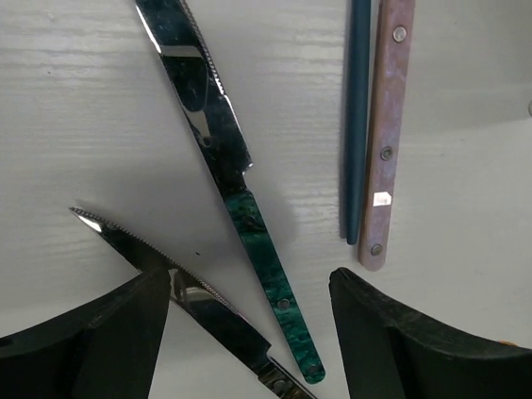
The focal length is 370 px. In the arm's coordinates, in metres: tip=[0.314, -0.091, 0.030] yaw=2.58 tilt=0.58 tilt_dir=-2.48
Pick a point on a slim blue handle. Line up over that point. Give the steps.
Slim blue handle: pixel (357, 124)
Going straight down, the gripper lands at: (241, 252)
Gap right in the image ≈ 0.049 m
Gap up in the image ≈ 0.056 m
Image right, in the arm's axes = (cos(yaw), sin(yaw)) = (cos(2.58), sin(2.58)) = (-0.846, 0.533)
Image up, in the arm's axes = (-sin(yaw), cos(yaw)) = (-0.533, -0.846)
Move = gap right × image right + gap up × image up = 0.049 × (-0.846, 0.533) + 0.056 × (-0.533, -0.846) = (-0.071, -0.021) m
Target = tip + move = (0.314, -0.091) + (-0.071, -0.021) = (0.243, -0.112) m
Length of the move = √((-0.071)² + (-0.021)²) = 0.074 m
Lined up already (within 0.02 m)? 0.074 ≥ 0.02, so no
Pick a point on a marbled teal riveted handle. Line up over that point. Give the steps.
Marbled teal riveted handle: pixel (275, 284)
Going straight down, the gripper lands at: (241, 252)
Gap right in the image ≈ 0.015 m
Gap up in the image ≈ -0.016 m
Image right, in the arm's axes = (cos(yaw), sin(yaw)) = (cos(2.58), sin(2.58)) = (-0.846, 0.533)
Image up, in the arm's axes = (-sin(yaw), cos(yaw)) = (-0.533, -0.846)
Move = gap right × image right + gap up × image up = 0.015 × (-0.846, 0.533) + (-0.016) × (-0.533, -0.846) = (-0.004, 0.022) m
Target = tip + move = (0.314, -0.091) + (-0.004, 0.022) = (0.310, -0.069) m
Length of the move = √((-0.004)² + 0.022²) = 0.022 m
Lined up already (within 0.02 m)? 0.022 ≥ 0.02, so no
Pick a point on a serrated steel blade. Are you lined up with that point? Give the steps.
Serrated steel blade: pixel (196, 306)
Going straight down, the gripper lands at: (241, 252)
Gap right in the image ≈ -0.022 m
Gap up in the image ≈ -0.025 m
Image right, in the arm's axes = (cos(yaw), sin(yaw)) = (cos(2.58), sin(2.58)) = (-0.846, 0.533)
Image up, in the arm's axes = (-sin(yaw), cos(yaw)) = (-0.533, -0.846)
Move = gap right × image right + gap up × image up = -0.022 × (-0.846, 0.533) + (-0.025) × (-0.533, -0.846) = (0.032, 0.009) m
Target = tip + move = (0.314, -0.091) + (0.032, 0.009) = (0.346, -0.082) m
Length of the move = √(0.032² + 0.009²) = 0.033 m
Lined up (within 0.02 m)? 0.033 ≥ 0.02, so no
